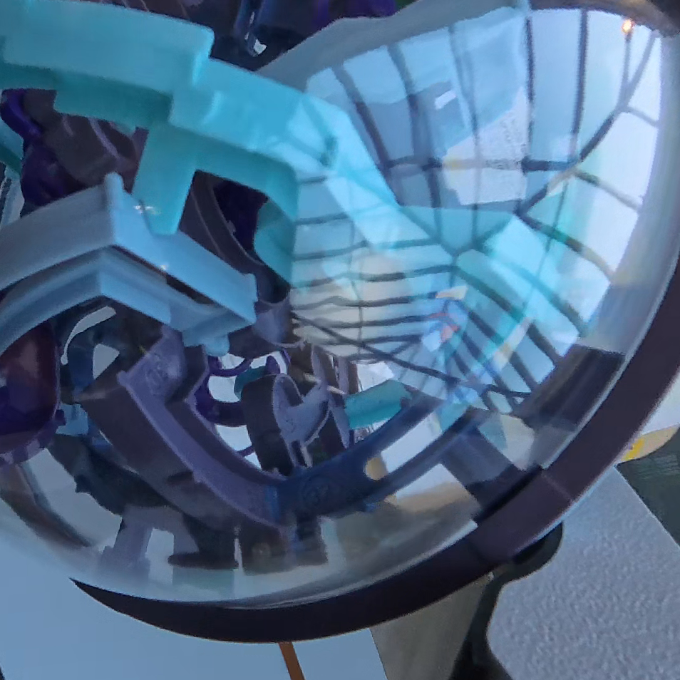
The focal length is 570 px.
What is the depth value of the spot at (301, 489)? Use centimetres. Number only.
8.1
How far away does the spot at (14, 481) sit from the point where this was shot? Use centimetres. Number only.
7.8
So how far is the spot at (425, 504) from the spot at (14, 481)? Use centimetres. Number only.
6.2
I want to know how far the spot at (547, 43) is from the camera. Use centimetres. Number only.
8.5
